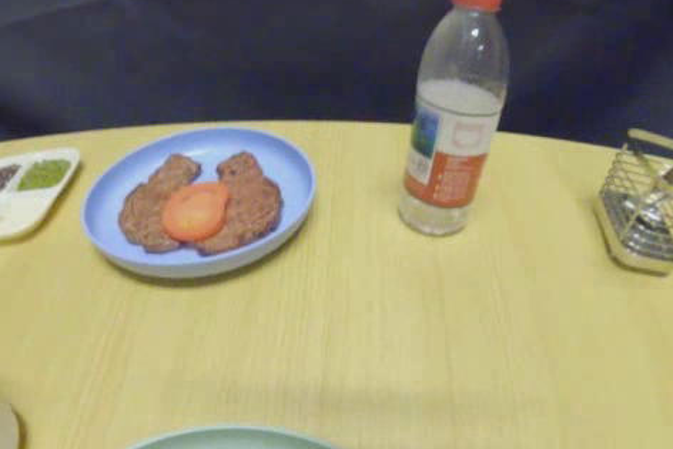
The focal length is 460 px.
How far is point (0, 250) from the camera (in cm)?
38.4
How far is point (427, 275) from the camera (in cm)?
33.9
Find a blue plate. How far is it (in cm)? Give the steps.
Location: (208, 144)
Opposite edges: (84, 226), (315, 180)
Span in the image = sqrt((315 - 84)^2 + (226 - 180)^2) = 236 px
True span ≈ 20.7 cm
Depth = focal length * true span / span in the image = 460 * 20.7 / 236 = 40.3 cm
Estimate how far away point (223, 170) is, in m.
0.41
